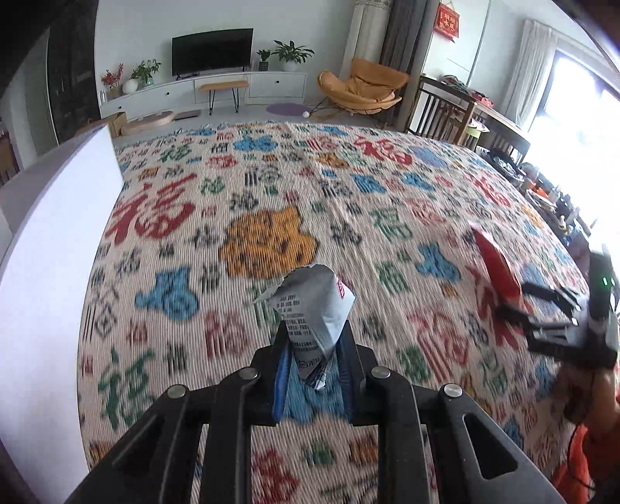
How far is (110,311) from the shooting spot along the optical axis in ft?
0.49

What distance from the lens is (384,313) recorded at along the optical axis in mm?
189

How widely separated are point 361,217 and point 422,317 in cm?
13.2

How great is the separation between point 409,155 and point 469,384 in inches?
16.78

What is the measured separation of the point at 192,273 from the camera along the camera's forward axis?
187mm

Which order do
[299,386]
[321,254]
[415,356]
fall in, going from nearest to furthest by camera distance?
[299,386], [415,356], [321,254]

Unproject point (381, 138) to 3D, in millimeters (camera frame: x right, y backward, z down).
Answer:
(150, -459, -284)

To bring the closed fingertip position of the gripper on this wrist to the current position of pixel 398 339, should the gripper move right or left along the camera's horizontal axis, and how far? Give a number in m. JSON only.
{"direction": "right", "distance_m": 0.067}

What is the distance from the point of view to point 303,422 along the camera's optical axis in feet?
0.43

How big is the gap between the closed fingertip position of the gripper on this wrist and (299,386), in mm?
49

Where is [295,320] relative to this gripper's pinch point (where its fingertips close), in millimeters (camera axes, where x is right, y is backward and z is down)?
(-8, 28, -11)

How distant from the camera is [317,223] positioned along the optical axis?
0.25m

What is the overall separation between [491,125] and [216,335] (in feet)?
11.21

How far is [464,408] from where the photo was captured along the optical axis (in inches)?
1.99

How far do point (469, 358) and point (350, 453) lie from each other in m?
0.13

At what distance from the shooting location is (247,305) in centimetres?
17.8

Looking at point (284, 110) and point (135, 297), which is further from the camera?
point (284, 110)

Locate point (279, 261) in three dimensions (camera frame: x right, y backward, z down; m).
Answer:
(-0.030, -0.208, -0.005)

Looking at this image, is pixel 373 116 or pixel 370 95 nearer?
pixel 370 95

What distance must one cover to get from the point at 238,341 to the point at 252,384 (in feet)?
0.32

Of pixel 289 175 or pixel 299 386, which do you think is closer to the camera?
pixel 299 386

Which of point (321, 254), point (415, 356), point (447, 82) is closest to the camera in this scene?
point (415, 356)

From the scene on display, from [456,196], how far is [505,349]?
27.2 cm

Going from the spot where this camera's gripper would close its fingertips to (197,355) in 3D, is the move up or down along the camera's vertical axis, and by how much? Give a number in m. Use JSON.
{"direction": "down", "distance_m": 0.028}

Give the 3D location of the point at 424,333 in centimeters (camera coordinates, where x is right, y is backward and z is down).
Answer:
(9.4, -18.3, 5.6)

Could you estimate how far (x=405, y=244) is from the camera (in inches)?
9.61

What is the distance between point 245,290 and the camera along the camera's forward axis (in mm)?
186
